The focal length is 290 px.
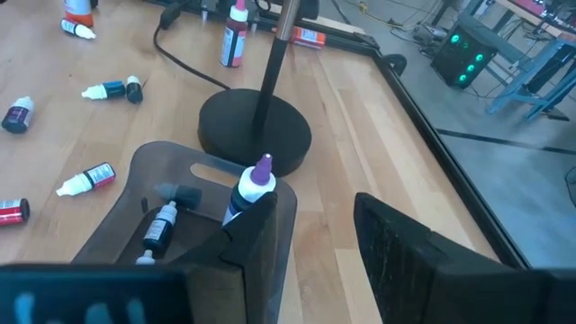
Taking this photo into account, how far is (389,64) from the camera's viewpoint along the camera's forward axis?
692 millimetres

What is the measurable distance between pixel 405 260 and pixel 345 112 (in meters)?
0.472

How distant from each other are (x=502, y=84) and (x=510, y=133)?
561 millimetres

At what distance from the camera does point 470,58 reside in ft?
9.329

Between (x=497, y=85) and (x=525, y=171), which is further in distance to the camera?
(x=497, y=85)

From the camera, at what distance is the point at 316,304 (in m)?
0.271

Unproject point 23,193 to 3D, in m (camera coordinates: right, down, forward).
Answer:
(-0.237, 0.029, 0.262)

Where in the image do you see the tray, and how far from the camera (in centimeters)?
[121,202], 22.9 centimeters

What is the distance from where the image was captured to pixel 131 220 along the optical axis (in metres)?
0.256

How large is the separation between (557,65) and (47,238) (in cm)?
358.9

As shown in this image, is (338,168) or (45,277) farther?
(338,168)

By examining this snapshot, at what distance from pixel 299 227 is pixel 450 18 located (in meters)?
4.328

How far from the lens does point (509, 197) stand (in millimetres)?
1994

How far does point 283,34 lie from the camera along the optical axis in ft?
0.971

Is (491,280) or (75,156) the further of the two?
(75,156)

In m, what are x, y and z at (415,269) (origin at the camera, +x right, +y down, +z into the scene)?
(0.027, 0.023, 0.062)

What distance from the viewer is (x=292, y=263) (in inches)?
11.52

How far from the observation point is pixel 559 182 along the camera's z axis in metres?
2.335
